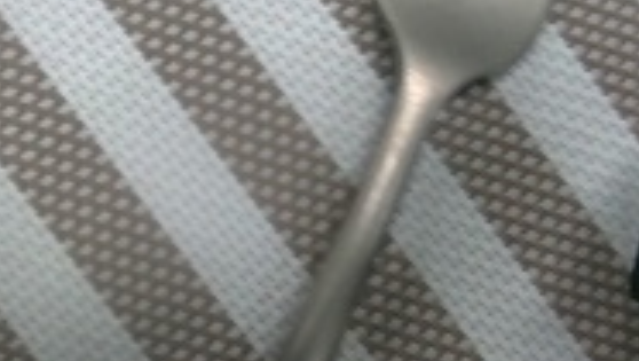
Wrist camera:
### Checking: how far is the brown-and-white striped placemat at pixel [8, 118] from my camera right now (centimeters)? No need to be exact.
9 cm

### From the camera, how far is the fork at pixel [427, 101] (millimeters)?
98 mm

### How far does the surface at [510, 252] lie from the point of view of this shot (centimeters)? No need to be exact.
10 cm

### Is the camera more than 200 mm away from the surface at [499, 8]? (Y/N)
N

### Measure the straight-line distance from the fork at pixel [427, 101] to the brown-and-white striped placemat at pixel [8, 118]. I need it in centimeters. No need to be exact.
5 cm

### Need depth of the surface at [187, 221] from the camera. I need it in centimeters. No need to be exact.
9 cm

